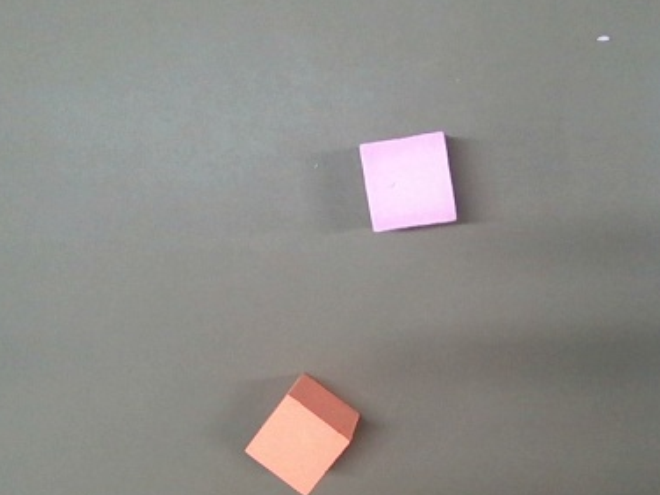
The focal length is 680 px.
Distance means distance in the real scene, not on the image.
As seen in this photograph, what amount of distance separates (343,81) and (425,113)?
2.71 inches

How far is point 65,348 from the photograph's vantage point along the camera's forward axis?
59.7 cm

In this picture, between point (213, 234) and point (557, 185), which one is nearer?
point (557, 185)

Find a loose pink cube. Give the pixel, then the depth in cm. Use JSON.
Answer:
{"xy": [406, 179], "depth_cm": 48.1}

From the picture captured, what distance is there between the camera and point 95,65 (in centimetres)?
56.7

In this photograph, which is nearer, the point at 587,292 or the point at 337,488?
the point at 587,292

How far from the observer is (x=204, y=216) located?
56.6 cm

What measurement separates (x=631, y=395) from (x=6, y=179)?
548 mm

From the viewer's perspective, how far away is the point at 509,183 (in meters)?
0.527

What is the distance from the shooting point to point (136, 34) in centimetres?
55.9

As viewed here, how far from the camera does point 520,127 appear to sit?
521 millimetres

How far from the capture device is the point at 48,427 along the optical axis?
608mm

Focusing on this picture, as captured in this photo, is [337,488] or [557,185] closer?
[557,185]

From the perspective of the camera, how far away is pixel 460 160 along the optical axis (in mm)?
531

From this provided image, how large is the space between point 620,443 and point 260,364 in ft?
0.993

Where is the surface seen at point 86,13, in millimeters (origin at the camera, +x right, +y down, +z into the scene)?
(-195, -188, 564)

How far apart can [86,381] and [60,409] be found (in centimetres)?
3.8

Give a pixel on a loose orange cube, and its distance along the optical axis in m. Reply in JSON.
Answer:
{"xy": [302, 434], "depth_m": 0.510}

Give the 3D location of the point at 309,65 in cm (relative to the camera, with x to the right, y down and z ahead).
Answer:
(-1.5, -14.1, 54.1)
